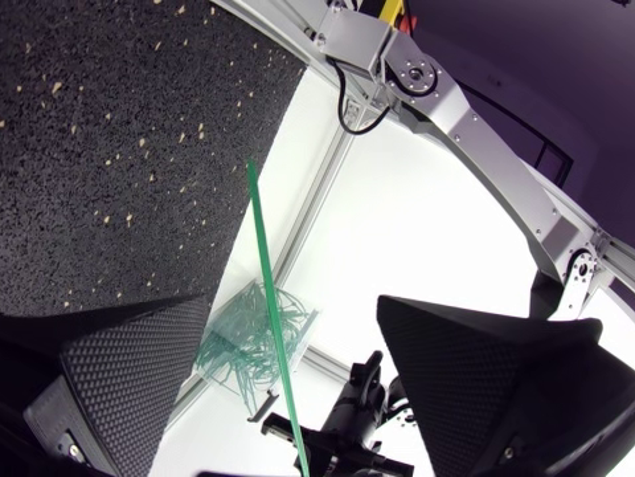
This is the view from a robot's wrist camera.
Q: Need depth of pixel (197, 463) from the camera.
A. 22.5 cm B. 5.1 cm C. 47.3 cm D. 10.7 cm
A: C
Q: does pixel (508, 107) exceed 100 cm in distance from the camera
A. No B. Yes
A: B
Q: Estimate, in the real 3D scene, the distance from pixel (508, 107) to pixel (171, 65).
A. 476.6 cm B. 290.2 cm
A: B
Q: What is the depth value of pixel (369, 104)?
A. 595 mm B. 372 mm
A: A
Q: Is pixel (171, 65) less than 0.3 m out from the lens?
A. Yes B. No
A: A
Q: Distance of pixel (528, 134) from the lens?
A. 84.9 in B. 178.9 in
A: A
